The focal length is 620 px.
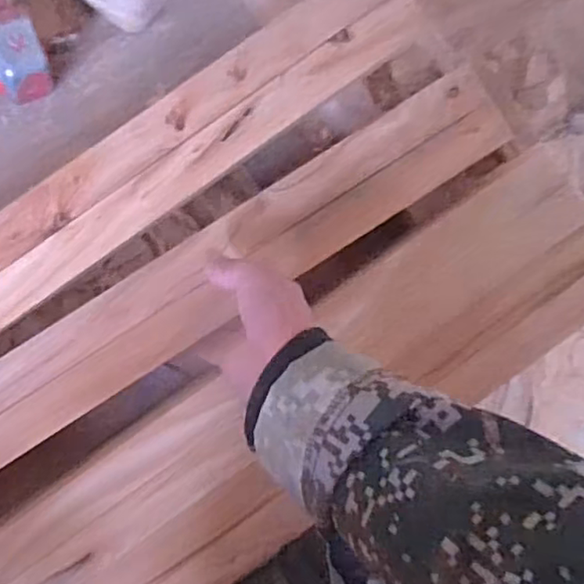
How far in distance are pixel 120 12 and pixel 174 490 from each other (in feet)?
1.40

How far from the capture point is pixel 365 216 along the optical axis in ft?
1.84

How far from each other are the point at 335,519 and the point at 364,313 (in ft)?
0.78

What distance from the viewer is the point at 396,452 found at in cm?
34.5

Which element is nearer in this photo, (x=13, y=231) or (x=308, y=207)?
(x=13, y=231)

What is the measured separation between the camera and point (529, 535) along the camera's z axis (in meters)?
0.30

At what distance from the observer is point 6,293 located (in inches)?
18.43

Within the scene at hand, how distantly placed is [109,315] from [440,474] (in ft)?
0.99

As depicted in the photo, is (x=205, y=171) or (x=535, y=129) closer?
(x=205, y=171)

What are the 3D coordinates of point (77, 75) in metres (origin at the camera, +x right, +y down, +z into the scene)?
(-0.210, -0.204, 0.582)

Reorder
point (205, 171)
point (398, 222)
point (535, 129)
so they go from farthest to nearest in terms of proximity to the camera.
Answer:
point (535, 129) > point (398, 222) > point (205, 171)

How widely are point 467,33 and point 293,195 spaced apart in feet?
3.81

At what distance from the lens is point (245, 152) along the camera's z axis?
1.791ft

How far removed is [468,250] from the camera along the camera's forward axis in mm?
603

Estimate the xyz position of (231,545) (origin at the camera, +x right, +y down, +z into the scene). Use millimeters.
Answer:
(-56, 223, 518)

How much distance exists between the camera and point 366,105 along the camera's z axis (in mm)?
650

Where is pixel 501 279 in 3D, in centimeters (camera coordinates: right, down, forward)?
(17.5, -0.4, 61.6)

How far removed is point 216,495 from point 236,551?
5.4 cm

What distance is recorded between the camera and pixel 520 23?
1.56 metres

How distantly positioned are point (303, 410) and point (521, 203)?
0.34 meters

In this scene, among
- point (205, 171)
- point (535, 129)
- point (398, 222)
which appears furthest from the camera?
point (535, 129)

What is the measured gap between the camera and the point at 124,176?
513 mm

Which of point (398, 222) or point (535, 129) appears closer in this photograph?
point (398, 222)
